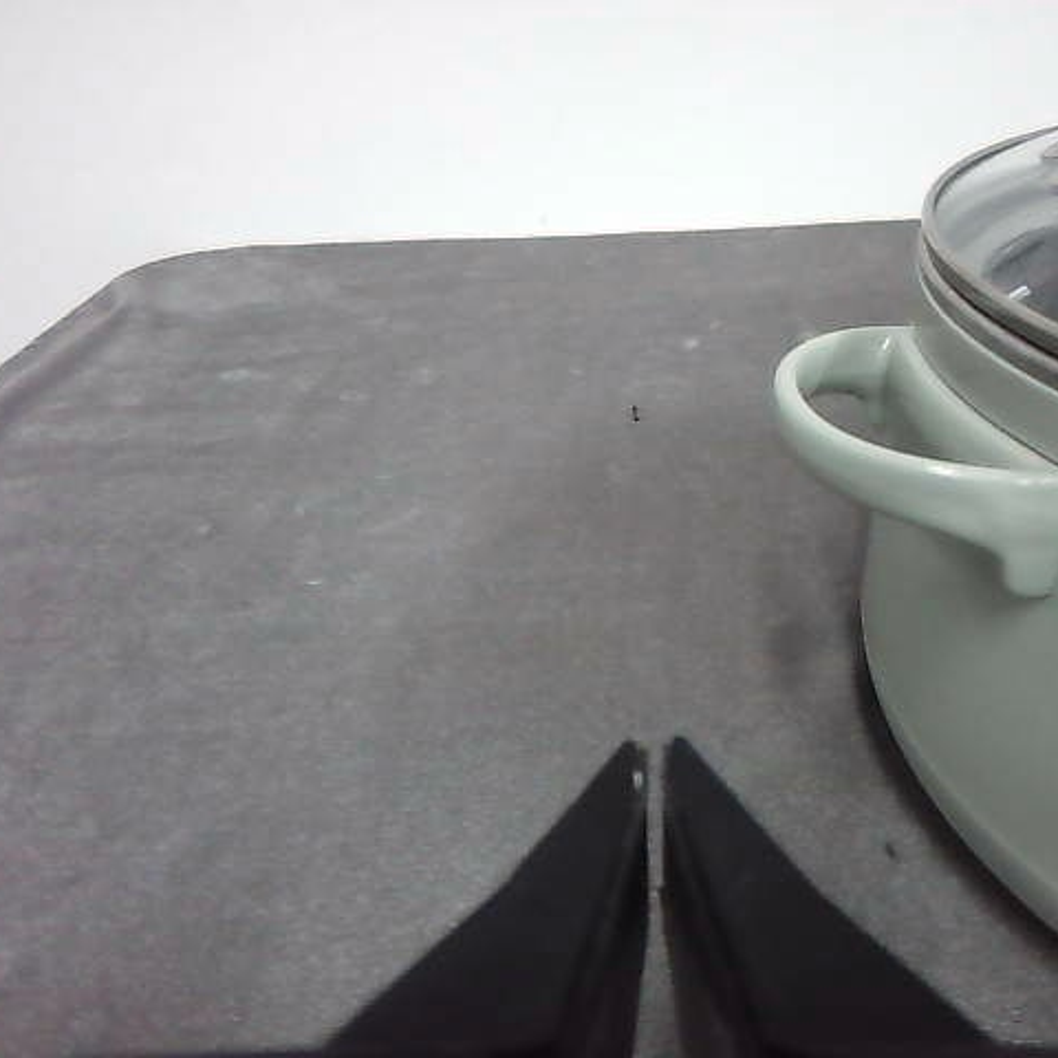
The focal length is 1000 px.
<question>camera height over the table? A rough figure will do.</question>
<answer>21 centimetres</answer>
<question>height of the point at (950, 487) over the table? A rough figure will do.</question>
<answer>12 centimetres</answer>
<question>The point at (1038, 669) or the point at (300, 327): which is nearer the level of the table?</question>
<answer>the point at (300, 327)</answer>
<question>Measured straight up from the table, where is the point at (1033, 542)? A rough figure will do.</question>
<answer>11 centimetres</answer>
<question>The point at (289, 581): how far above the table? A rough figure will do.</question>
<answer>0 centimetres</answer>
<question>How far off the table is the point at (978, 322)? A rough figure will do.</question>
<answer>14 centimetres</answer>
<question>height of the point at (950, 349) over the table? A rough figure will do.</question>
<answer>13 centimetres</answer>
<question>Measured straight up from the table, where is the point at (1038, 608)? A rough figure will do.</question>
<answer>10 centimetres</answer>
